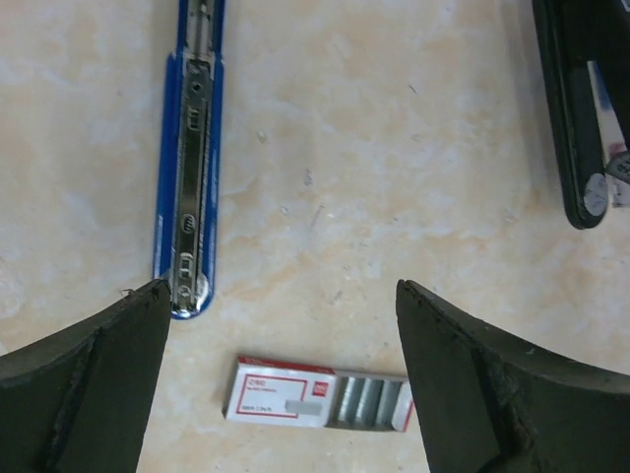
Depth reading at the blue stapler seen at column 191, row 177, in cm? Roughly is fine. Spell it out.
=> Twenty-two centimetres
Can you tell if the point at column 318, row 37 is more than 10 centimetres away from the camera? Return a boolean.
=> True
Along the viewing direction, how far away is the point at column 201, row 335, in cm? Roughly is fine. Spell it out.
=> Twenty-six centimetres
Depth-wise, the staples seen at column 291, row 392 or the point at column 9, row 222: which comes first?
=> The point at column 9, row 222
distance from camera to the point at column 286, row 138, in cm? Roughly is fine. Spell it out.
=> Twenty-six centimetres
Is the gap between the camera and the point at column 122, row 73 smaller than 38 centimetres? Return a boolean.
=> True
